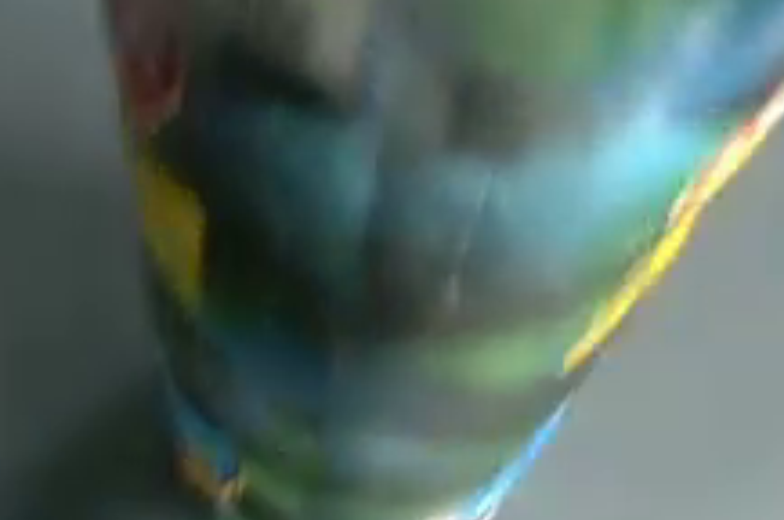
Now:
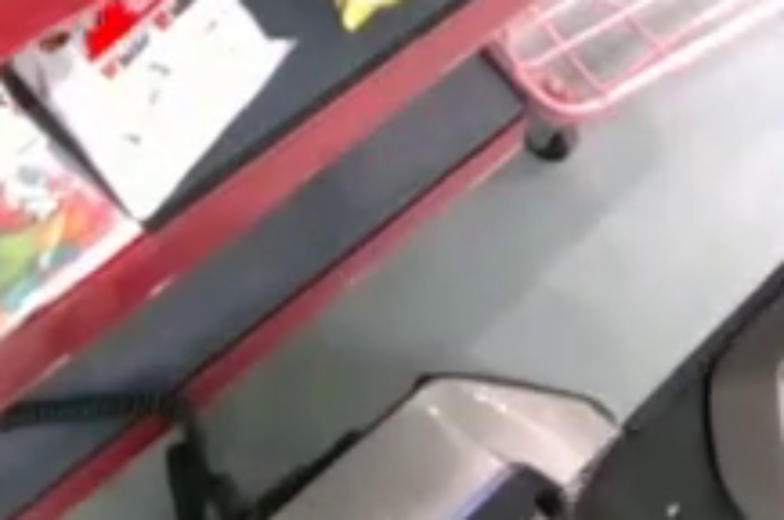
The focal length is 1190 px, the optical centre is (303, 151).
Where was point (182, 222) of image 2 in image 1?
out of view
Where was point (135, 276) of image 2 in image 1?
out of view
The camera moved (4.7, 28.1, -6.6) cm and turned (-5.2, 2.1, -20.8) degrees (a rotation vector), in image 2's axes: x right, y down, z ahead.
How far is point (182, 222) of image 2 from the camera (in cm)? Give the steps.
In image 1: out of view, so can't triangulate
Depth by eye ≈ 65.1 cm
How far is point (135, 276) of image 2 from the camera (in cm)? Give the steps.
In image 1: out of view, so can't triangulate
Depth by eye ≈ 64.3 cm
